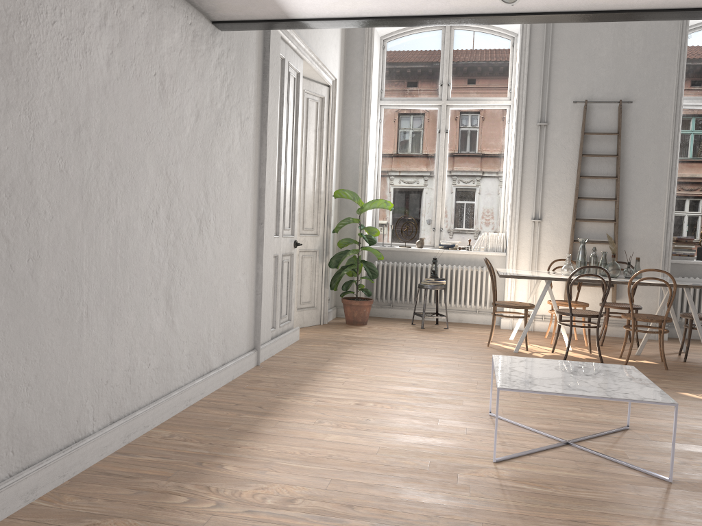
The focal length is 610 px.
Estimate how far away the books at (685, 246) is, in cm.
742.0
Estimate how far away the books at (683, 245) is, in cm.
741.4
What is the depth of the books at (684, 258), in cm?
741.7
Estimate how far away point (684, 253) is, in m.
7.401
